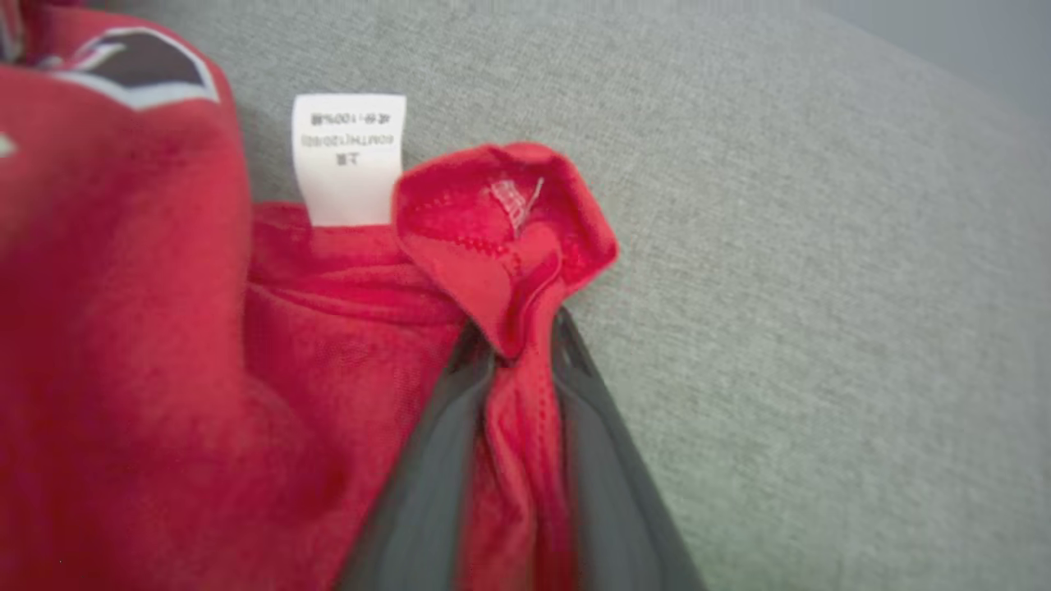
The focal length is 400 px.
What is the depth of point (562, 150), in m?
0.113
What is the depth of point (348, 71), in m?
0.114
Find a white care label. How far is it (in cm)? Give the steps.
Position in the image: (348, 125)
Opposite edges: (348, 94), (348, 225)
Size in pixels = 225 − 94 = 131 px
Real size ≈ 2.8 cm
Depth = focal length × real size / size in pixels = 400 × 2.8 / 131 = 8.5 cm
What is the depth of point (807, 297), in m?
0.108
